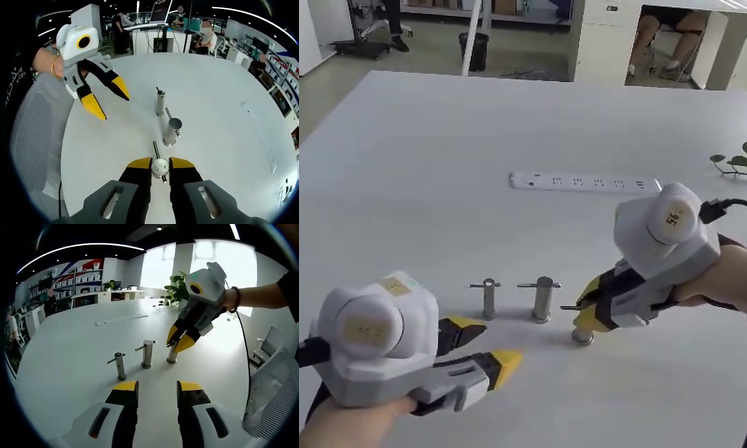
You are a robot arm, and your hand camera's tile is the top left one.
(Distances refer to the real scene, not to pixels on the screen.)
Straight-line distance, the point at (219, 86) to the point at (208, 164): 29 centimetres.
Straight-line distance, the point at (167, 30) to the point at (117, 119): 214 centimetres.
Straight-line distance, the point at (172, 76) to the point at (183, 74): 5 centimetres.
The distance from the camera to the point at (167, 30) is 147 centimetres.
The point at (183, 74) appears at a camera distance of 34 centimetres.
